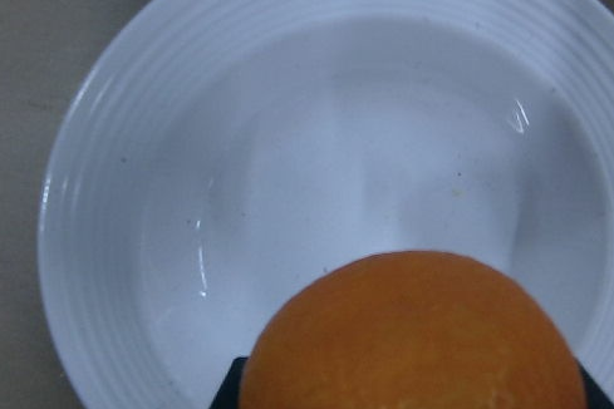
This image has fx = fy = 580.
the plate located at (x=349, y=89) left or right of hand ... left
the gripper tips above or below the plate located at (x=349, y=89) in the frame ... below
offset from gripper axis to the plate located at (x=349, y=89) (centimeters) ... 1.4 left, then 8.1 up
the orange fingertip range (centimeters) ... 5.2
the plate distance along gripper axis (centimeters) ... 3.8
